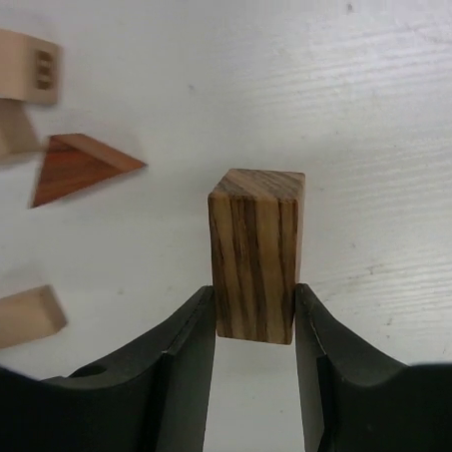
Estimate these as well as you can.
Quick one: in the image, is the pale tan block near (x=14, y=65) right of the small striped brown block near (x=255, y=205) or left of it?
left

Image-space vertical direction needed to move the pale tan block near (x=14, y=65) onto the small striped brown block near (x=255, y=205): up or down?
down

Is the small striped brown block near (x=255, y=205) too wide for the robot's fingers, which open to 0.7 inches?
yes

